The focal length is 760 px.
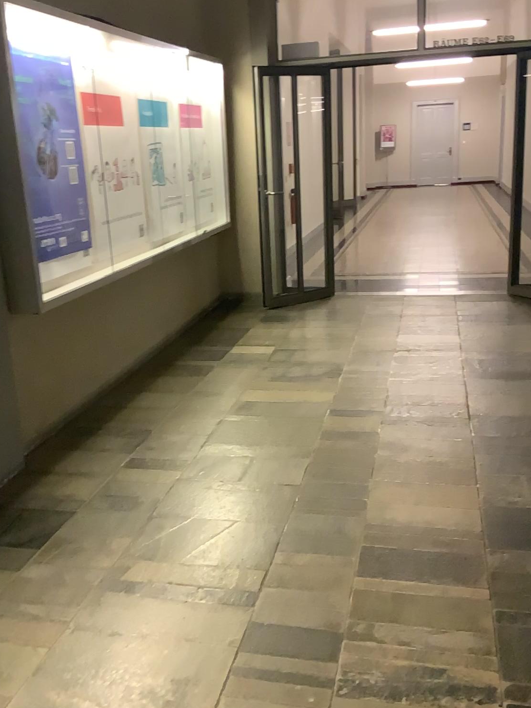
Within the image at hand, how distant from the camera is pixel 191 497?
3.34 metres

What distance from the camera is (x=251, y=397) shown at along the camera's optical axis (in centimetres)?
458

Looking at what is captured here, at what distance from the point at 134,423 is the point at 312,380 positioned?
122 cm

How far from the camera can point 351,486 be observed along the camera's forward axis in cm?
338

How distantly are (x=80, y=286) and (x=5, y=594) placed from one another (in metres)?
1.90

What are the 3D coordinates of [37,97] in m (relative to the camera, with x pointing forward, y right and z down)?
(3.82, -1.16, -1.31)

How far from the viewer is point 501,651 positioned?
2.29m

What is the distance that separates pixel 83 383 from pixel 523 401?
2562 millimetres

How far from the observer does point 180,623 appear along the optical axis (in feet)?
8.09

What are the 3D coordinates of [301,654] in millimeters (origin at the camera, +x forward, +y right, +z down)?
(2292, 108, 899)

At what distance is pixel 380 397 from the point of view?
452 centimetres

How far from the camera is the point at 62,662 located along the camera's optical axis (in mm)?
2294

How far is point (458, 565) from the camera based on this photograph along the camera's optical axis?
2.74m

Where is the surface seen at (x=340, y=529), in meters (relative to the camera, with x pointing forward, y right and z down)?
(3.01, 0.30, 0.69)

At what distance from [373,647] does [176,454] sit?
172 centimetres

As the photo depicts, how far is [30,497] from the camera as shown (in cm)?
343

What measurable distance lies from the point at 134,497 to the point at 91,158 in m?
2.16
